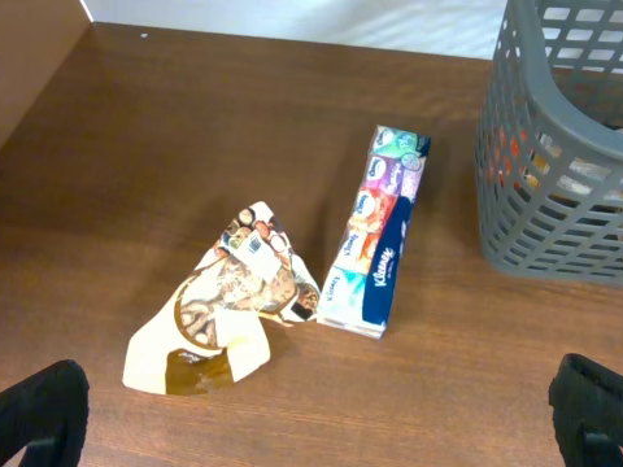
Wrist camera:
Set the gripper width for the snack packet at (x=358, y=287): how wide is it?
A. 2.6 inches B. 4.6 inches
A
